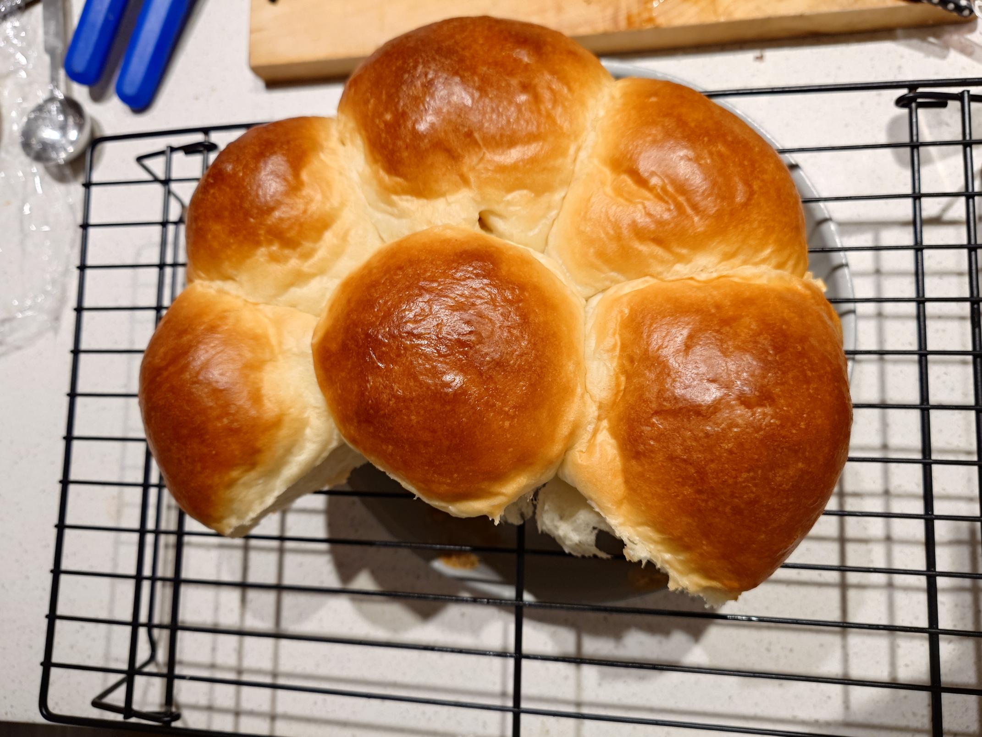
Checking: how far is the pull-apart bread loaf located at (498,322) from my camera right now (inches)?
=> 9.8 in
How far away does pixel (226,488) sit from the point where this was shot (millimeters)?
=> 281 mm
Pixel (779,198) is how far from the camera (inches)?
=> 10.5 in
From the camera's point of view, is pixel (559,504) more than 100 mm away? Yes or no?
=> Yes
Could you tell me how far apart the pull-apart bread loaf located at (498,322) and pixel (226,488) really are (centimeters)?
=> 11.1 cm
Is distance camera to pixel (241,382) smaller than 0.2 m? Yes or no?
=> No
